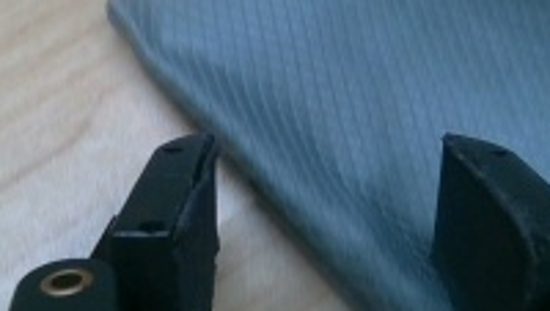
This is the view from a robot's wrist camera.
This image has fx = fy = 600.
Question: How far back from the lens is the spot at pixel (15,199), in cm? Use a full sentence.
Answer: The spot at pixel (15,199) has a depth from the camera of 11.7cm.

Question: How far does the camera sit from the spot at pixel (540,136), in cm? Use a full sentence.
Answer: The spot at pixel (540,136) is at a depth of 12.4cm.

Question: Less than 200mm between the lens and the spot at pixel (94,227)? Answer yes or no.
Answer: yes

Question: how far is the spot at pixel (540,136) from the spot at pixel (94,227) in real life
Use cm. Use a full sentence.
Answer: The spot at pixel (540,136) lies at a distance from the spot at pixel (94,227) of about 9.2cm.

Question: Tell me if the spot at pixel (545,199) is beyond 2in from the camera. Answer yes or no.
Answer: yes

